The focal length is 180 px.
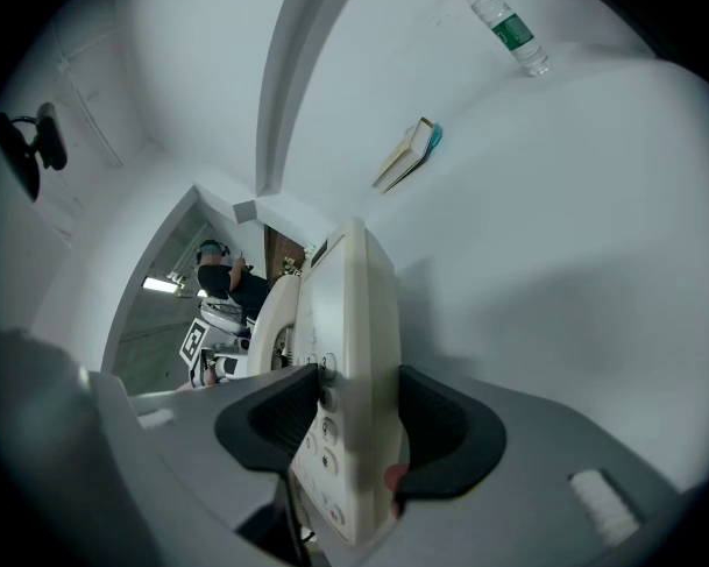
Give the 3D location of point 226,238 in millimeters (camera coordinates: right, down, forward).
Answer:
(-2950, -1040, 3502)

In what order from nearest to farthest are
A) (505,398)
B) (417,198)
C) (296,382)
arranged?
(505,398) → (296,382) → (417,198)

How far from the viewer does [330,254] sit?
4.66 inches

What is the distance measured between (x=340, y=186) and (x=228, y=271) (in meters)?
1.103

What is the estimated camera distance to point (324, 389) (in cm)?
9.2

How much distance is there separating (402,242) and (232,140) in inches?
57.16

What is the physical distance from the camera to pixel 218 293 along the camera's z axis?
1273mm

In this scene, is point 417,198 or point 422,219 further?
point 417,198

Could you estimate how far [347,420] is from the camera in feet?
0.235

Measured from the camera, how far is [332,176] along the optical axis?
1.084 meters

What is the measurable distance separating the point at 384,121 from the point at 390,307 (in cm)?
92.0

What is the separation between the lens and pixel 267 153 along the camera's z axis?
103.9 centimetres

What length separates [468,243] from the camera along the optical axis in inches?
6.02

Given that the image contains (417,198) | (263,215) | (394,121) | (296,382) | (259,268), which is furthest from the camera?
(259,268)

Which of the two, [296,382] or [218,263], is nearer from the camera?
[296,382]

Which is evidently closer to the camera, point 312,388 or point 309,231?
point 312,388

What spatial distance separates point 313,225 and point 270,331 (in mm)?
1644

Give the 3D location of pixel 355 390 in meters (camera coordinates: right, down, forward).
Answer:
(0.000, 0.051, 0.077)

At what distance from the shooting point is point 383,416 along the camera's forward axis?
78 millimetres

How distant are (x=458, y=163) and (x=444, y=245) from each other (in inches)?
7.02

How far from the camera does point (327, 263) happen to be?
11.8 cm

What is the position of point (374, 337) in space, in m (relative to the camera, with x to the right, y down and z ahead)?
(0.010, 0.028, 0.091)

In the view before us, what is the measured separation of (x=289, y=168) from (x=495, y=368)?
1550 millimetres
